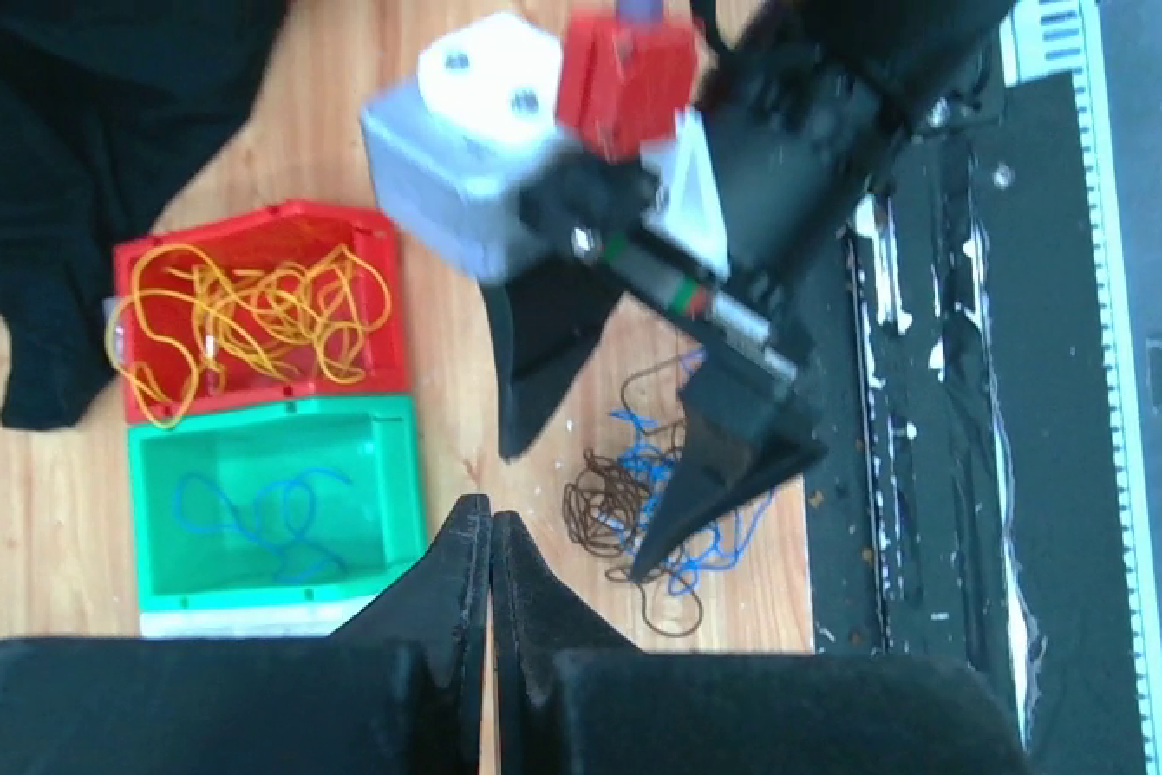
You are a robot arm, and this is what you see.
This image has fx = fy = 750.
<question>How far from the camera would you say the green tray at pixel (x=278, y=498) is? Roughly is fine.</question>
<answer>roughly 54 cm</answer>
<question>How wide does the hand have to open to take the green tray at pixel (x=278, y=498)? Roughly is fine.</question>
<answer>roughly 12 cm</answer>
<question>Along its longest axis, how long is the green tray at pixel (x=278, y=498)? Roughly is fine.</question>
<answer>roughly 18 cm</answer>
